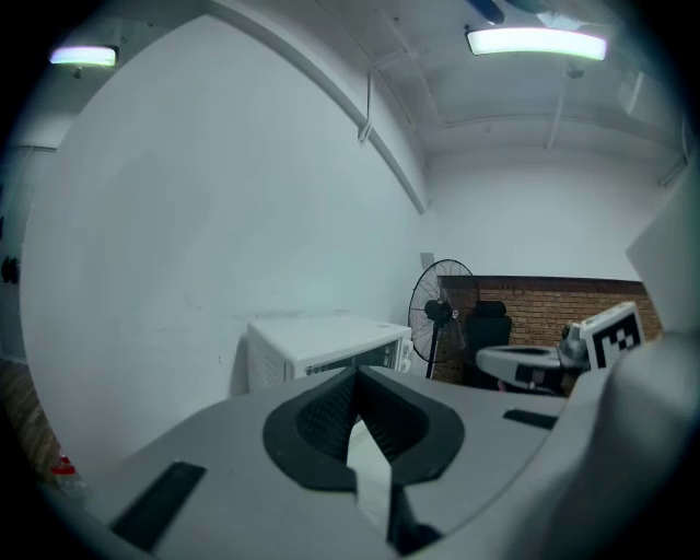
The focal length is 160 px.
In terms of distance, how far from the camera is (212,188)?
309 mm

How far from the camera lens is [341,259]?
706mm

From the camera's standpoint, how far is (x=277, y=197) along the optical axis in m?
0.458

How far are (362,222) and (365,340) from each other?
2.130 feet

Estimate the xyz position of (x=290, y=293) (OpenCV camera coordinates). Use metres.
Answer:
(-0.197, 0.041, 0.514)

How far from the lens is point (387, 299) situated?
3.559ft

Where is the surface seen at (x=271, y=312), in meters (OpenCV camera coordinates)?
(-0.239, 0.094, 0.462)

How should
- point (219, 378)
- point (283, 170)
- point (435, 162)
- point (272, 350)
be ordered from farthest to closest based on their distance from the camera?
1. point (435, 162)
2. point (283, 170)
3. point (219, 378)
4. point (272, 350)

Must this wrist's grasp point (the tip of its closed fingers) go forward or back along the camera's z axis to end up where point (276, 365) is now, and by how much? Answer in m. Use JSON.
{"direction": "forward", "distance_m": 0.133}

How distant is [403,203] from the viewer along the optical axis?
4.301ft

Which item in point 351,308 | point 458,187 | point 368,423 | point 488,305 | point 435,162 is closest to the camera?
point 368,423

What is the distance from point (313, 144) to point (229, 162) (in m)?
0.360

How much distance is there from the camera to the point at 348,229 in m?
0.738

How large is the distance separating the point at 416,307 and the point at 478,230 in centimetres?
125.0

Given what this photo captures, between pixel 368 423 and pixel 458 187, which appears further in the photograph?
pixel 458 187

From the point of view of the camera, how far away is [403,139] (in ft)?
3.957

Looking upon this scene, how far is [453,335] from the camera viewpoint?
1.149 m

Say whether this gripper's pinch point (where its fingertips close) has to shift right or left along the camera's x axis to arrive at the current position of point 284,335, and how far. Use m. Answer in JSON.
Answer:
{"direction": "left", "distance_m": 0.148}

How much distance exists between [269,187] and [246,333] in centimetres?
43.2

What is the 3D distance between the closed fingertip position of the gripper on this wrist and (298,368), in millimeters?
153

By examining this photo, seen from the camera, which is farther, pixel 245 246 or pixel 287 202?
pixel 287 202

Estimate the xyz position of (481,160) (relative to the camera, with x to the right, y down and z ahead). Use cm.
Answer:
(161.1, -150.0, 144.7)

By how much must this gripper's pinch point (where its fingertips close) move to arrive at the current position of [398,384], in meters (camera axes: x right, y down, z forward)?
(0.017, 0.002, -0.031)

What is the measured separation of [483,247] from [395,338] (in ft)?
5.539

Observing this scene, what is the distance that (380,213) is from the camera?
97.5 centimetres

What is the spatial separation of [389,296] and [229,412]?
43.58 inches

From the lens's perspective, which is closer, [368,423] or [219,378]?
[368,423]
